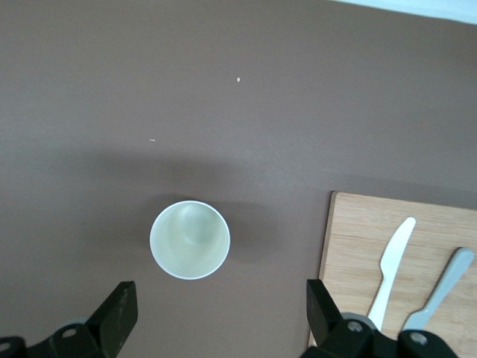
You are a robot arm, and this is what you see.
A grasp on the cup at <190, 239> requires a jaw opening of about 81 millimeters.
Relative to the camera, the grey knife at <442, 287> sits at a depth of 353 millimeters.
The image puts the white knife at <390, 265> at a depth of 350 millimeters.
